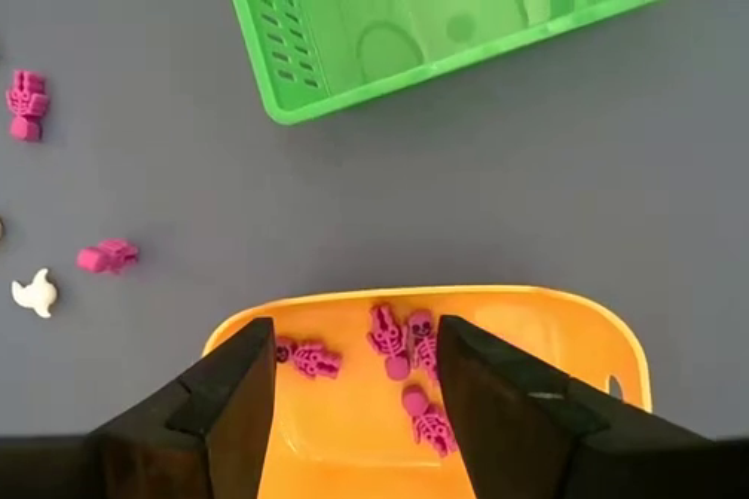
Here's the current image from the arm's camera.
Counting items across the picture from one side, which side, right or left, should you count from for the pink trinket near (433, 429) to be counted after the white ghost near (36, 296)?

left

Someone who gets it right says the white ghost is on which side of the gripper in the camera view, left or right?

left

